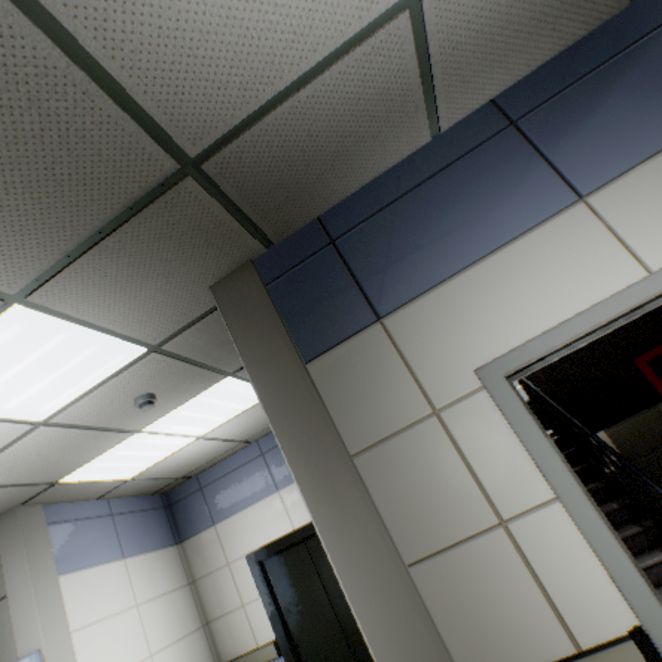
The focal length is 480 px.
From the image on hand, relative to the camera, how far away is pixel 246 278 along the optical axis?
2.57 metres

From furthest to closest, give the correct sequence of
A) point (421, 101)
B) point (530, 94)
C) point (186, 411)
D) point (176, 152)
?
point (186, 411) → point (530, 94) → point (421, 101) → point (176, 152)

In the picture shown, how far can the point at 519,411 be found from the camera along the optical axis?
2018 millimetres

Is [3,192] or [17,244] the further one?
[17,244]

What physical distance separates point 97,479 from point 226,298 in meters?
3.12

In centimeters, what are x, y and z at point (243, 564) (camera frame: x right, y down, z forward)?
(-110, 289, 573)

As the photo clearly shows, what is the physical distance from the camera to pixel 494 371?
2.08m

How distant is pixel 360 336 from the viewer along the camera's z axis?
2.33 m

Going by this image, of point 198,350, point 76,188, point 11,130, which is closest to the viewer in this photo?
point 11,130

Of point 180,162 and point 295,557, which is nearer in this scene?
point 180,162

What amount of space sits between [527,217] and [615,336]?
342cm

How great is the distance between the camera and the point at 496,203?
231cm

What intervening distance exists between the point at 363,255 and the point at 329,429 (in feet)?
2.89

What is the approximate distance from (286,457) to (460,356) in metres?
0.93

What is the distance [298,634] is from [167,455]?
2639 mm

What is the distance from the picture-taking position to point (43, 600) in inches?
153

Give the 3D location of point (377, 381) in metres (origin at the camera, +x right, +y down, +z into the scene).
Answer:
(0.20, 0.24, 2.25)

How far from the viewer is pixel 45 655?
3.66m

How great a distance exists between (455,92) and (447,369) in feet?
4.16

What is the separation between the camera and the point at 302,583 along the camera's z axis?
18.3 ft

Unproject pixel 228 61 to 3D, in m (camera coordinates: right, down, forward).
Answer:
(-0.35, -0.90, 1.58)

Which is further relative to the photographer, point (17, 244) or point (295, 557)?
point (295, 557)

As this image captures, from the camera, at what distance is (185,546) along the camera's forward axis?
5997 mm
